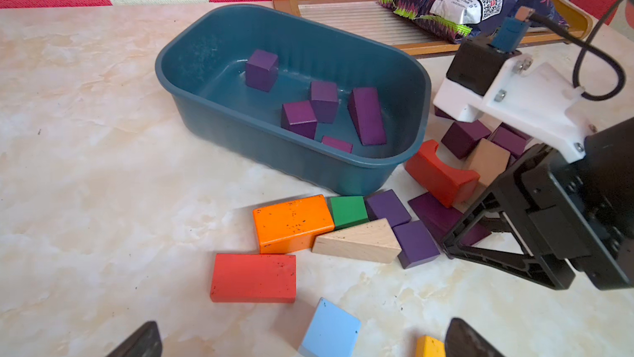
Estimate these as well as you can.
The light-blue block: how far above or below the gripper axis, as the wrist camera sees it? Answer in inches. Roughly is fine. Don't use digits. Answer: down three inches
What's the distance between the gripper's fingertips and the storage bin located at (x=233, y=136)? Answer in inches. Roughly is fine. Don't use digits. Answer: seven inches
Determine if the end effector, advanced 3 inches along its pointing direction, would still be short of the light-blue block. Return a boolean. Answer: false
